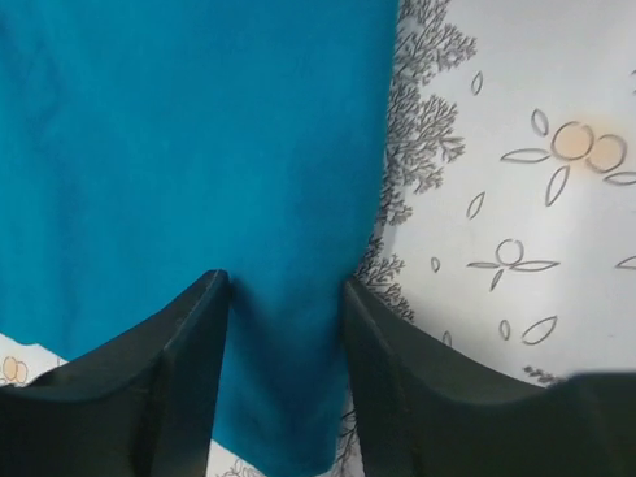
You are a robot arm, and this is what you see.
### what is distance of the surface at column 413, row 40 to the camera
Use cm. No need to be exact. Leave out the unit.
15

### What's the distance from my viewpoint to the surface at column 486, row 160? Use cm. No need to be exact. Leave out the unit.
14

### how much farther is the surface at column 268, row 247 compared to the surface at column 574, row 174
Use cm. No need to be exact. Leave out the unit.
2

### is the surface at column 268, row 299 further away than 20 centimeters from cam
No.

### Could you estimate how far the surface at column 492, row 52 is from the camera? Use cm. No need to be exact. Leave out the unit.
14

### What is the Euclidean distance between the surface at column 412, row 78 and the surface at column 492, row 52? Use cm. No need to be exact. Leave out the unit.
2

